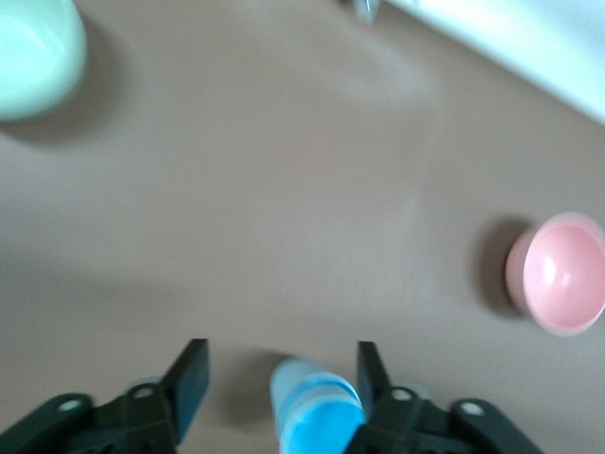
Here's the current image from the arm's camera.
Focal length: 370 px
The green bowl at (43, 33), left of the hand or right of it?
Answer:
Left.
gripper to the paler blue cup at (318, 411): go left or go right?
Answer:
Right.
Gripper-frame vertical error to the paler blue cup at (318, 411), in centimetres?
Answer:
Down 9 cm.
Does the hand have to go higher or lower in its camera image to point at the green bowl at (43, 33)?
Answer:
Up.
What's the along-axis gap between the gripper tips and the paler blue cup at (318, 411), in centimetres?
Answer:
11 cm.
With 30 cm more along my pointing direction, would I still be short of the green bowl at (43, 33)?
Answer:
No.
